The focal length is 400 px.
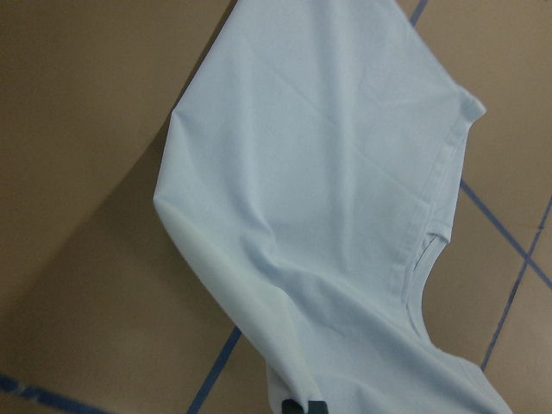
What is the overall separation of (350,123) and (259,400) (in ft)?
0.983

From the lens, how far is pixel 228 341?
379 millimetres

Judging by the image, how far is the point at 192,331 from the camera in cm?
36.1

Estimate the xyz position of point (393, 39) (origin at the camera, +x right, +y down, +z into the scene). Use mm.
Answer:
(132, -192, 452)

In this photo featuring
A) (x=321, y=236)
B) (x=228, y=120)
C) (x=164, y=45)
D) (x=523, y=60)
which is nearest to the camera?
(x=164, y=45)

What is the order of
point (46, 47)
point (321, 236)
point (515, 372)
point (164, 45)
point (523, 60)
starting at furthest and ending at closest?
point (515, 372)
point (523, 60)
point (321, 236)
point (164, 45)
point (46, 47)

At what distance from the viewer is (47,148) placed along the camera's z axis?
29.5cm

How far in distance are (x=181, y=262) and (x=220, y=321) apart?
0.227 feet

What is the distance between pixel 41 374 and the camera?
0.993 ft

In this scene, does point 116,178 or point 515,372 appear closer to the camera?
point 116,178

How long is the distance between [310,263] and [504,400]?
17.68 inches

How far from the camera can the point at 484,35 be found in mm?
530

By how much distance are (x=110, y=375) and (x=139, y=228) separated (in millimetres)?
122

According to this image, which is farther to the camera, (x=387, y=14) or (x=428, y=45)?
(x=428, y=45)

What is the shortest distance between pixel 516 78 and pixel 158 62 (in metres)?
0.507

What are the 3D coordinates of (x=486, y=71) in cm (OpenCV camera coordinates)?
(28.3, -18.6, 53.8)

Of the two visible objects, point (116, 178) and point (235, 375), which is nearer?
point (116, 178)

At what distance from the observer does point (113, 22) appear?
31.1cm

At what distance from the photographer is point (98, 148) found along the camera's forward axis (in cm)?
31.2

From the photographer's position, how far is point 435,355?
0.508m

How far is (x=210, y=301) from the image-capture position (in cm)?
36.6

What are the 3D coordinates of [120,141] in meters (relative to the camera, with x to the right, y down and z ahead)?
(-0.124, -0.054, 0.320)

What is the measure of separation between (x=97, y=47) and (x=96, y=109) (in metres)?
0.047
